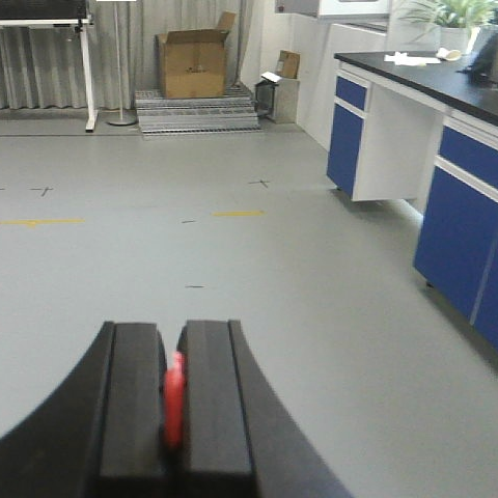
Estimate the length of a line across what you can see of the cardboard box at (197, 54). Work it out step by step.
Real span: about 52.5 cm
Edges: (159, 56), (226, 54)
Span in the image = sqrt((226 - 159)^2 + (56 - 54)^2) = 67 px
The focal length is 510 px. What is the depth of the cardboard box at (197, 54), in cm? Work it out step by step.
Depth = focal length * real span / span in the image = 510 * 52.5 / 67 = 399.6 cm
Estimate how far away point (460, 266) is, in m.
1.704
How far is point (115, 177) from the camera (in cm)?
312.2
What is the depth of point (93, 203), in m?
2.770
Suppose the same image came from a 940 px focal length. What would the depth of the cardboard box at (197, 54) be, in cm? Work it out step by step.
Depth = focal length * real span / span in the image = 940 * 52.5 / 67 = 736.6 cm
